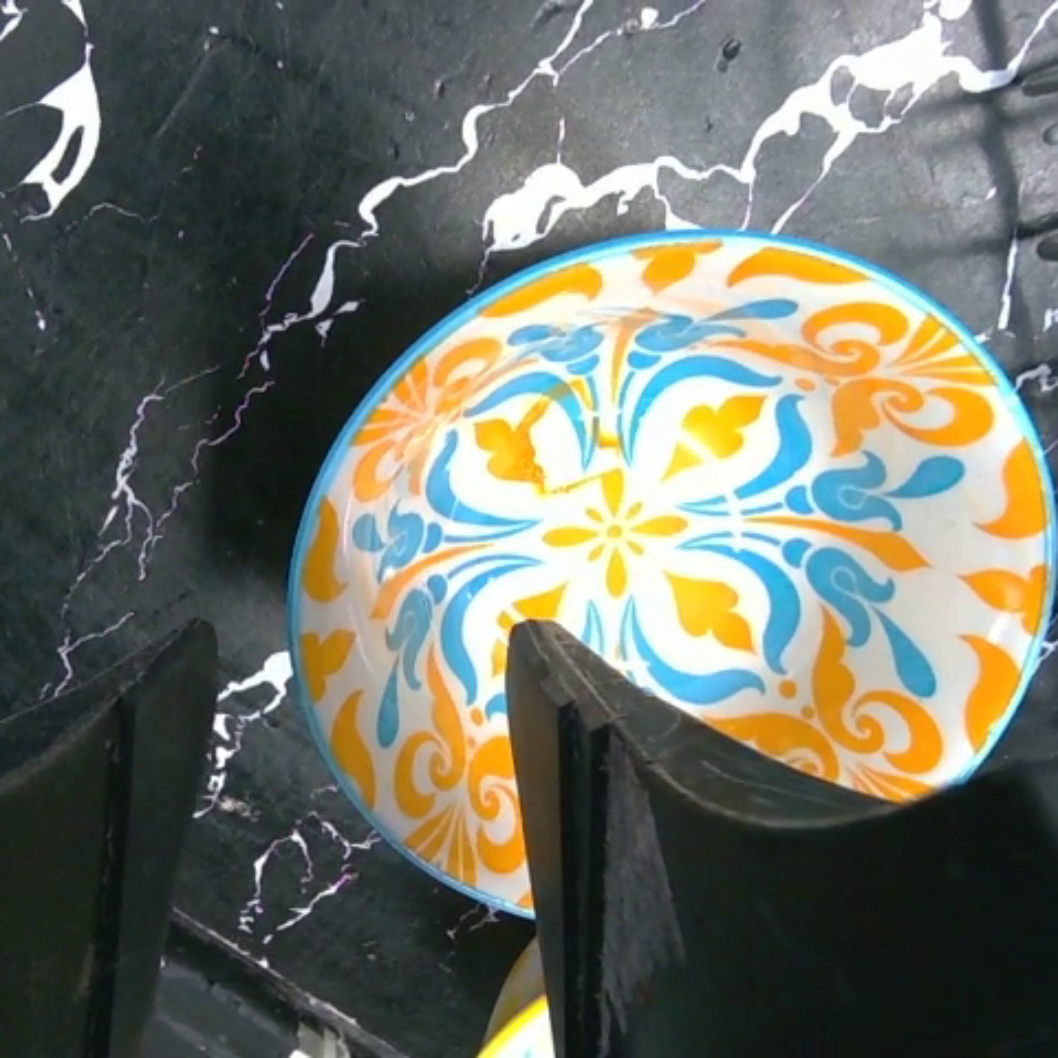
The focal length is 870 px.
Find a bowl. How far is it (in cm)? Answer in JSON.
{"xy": [719, 452], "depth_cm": 17.1}
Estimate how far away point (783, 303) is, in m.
0.128
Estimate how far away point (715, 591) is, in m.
0.181
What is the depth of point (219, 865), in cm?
22.0
